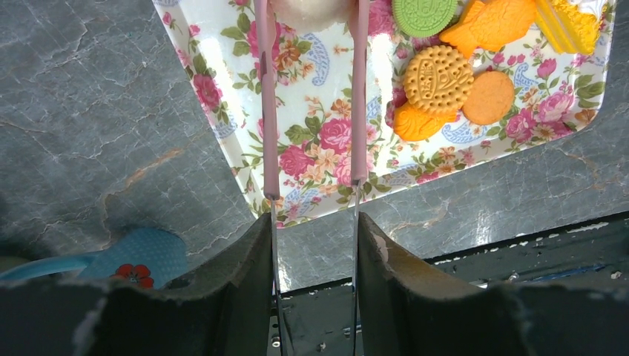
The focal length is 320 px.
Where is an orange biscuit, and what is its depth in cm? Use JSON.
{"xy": [488, 104], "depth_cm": 24.9}
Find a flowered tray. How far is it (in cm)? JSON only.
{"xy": [211, 26], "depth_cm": 20.7}
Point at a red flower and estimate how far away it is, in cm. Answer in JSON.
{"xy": [136, 274], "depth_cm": 20.5}
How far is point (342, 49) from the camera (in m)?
0.224
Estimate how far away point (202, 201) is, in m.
0.265
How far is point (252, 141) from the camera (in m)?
0.245
